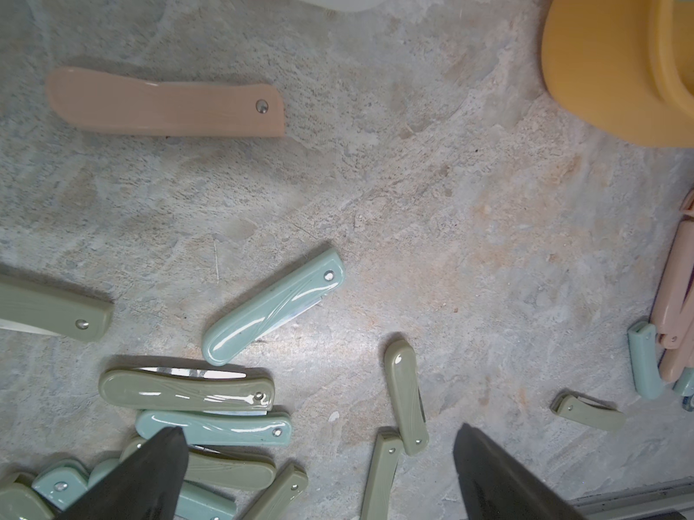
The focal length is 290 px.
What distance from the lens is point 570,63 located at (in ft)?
0.57

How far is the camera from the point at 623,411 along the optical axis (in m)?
0.33

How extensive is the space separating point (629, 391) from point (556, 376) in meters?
0.12

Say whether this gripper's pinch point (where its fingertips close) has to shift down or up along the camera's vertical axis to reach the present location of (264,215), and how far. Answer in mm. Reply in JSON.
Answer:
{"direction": "up", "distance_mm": 77}

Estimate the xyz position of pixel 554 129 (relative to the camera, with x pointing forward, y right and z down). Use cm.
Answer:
(20.8, 13.5, -8.0)

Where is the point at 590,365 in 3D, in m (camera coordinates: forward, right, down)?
(0.292, 0.228, 0.094)

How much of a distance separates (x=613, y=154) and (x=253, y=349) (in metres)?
0.28

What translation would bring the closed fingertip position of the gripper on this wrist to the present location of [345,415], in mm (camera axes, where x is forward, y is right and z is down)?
(122, 6, 55)

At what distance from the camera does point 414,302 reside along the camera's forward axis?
209mm

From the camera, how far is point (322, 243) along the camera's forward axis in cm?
17.6

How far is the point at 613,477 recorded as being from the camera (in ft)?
1.21

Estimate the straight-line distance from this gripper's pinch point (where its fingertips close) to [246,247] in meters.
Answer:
0.10

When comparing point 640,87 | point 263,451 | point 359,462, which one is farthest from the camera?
point 359,462

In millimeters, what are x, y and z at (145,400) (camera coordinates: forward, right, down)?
(154, -114, 75)

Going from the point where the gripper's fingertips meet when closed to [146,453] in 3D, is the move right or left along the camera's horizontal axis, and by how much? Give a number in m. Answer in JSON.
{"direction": "left", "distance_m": 0.046}

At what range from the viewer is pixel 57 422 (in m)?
0.15

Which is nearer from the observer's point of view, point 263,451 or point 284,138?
point 284,138

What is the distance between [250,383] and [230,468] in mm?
61

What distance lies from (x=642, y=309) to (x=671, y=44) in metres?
0.24

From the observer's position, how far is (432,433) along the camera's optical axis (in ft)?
0.82

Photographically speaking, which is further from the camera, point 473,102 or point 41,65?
point 473,102

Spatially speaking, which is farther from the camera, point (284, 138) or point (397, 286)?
point (397, 286)

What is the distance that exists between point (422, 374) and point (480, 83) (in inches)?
7.41

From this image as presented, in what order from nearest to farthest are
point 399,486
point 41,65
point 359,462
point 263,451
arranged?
point 41,65
point 263,451
point 359,462
point 399,486

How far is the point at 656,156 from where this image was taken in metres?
0.24

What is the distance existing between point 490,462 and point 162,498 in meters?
0.09

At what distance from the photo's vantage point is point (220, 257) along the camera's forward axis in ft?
0.52
